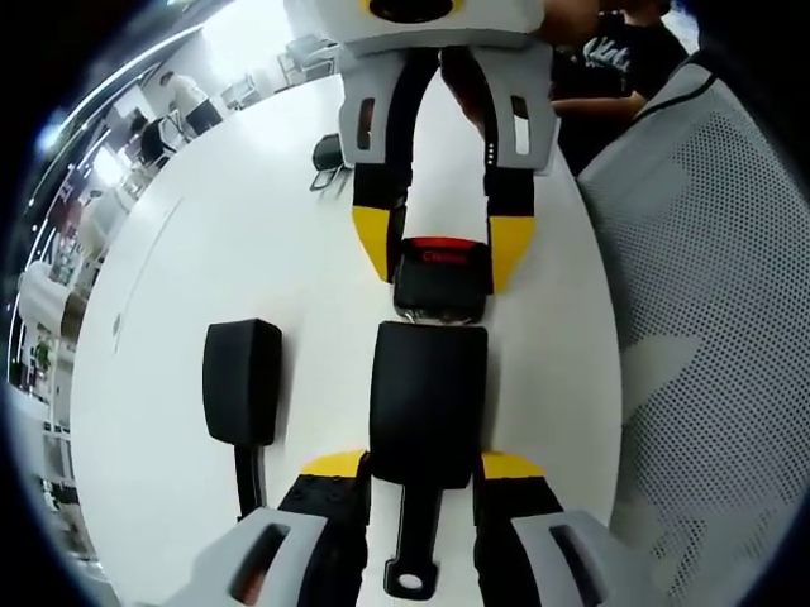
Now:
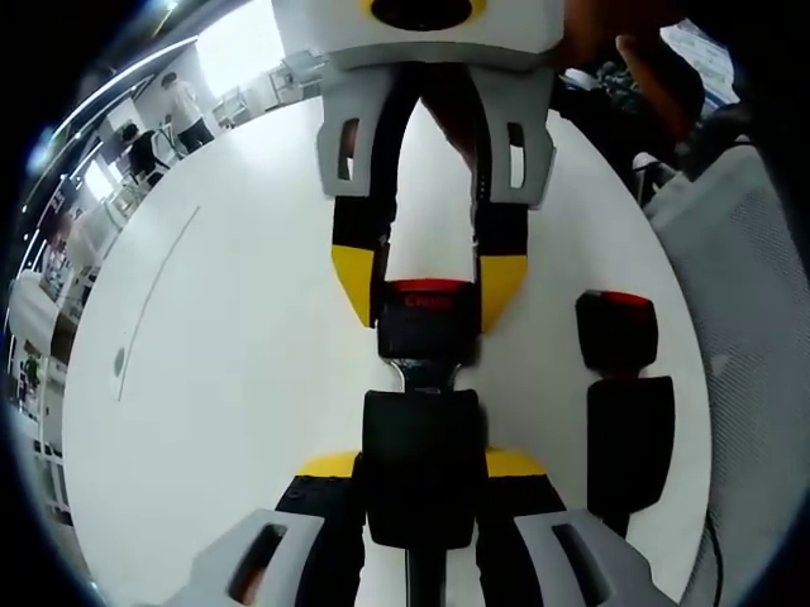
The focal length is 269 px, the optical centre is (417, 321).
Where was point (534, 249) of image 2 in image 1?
hidden
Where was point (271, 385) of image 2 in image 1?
[191, 321]
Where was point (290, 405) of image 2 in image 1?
[198, 334]
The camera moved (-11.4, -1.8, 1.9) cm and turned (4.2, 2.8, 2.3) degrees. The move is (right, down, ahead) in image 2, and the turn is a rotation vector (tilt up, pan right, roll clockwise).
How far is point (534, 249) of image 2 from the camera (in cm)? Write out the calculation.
Match in image 1: hidden, so can't triangulate
Depth by eye ≈ 17.0 cm
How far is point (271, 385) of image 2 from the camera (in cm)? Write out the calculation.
Match in image 1: (191, 321)
Lens distortion: too large to triangulate
Depth by eye ≈ 14.1 cm
